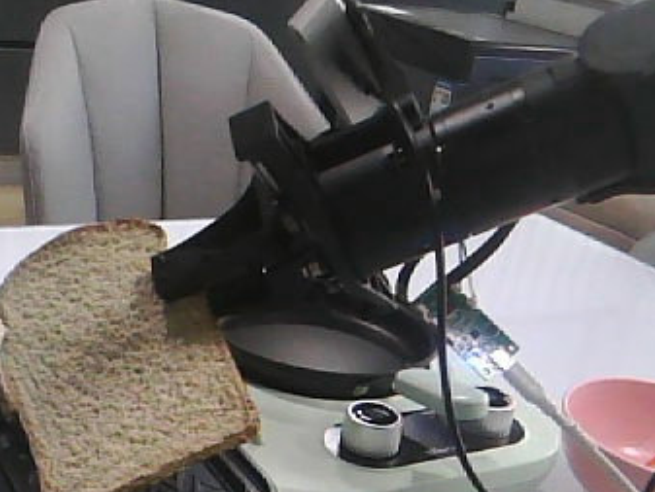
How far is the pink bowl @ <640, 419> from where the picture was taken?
65.9 cm.

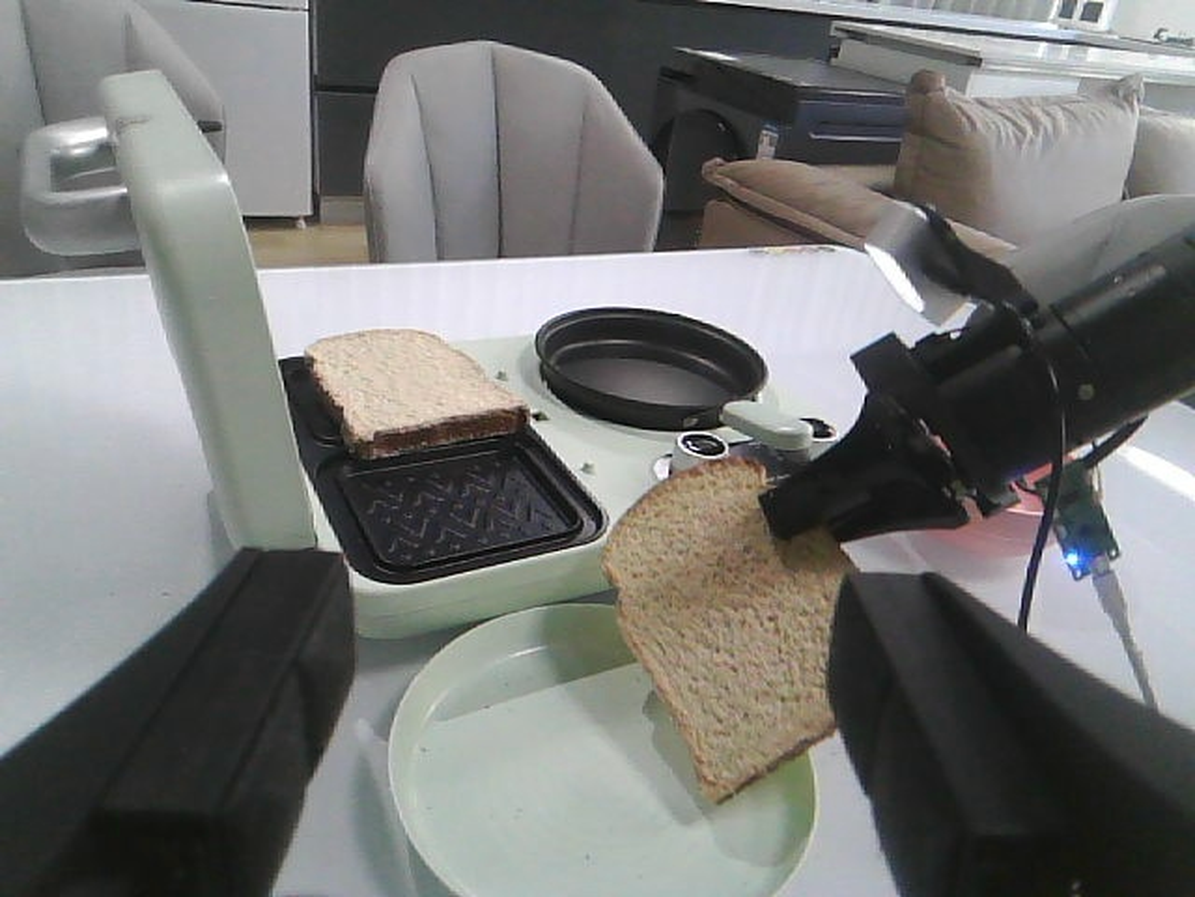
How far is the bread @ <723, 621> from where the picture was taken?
39.1 cm.

